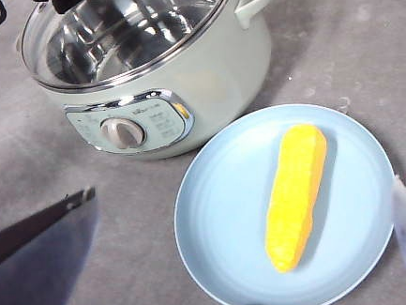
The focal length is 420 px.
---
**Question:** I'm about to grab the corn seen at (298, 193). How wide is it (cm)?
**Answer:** A grasp on the corn seen at (298, 193) requires a jaw opening of about 3.8 cm.

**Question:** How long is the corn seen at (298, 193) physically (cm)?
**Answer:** The true length of the corn seen at (298, 193), not its pixel size, is 13.1 cm.

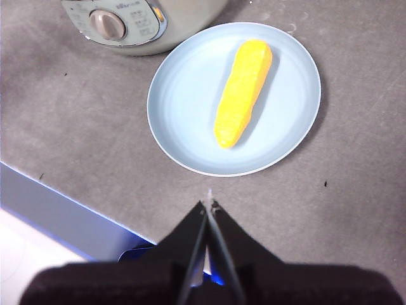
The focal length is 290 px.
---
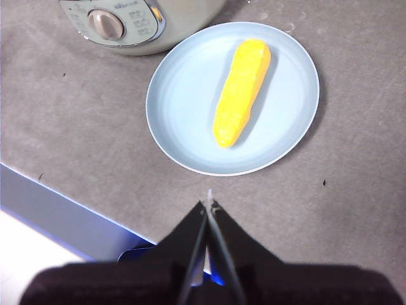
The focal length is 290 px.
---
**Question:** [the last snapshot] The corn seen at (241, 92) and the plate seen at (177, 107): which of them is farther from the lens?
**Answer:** Of the two, the corn seen at (241, 92) and the plate seen at (177, 107), the farther is the plate.

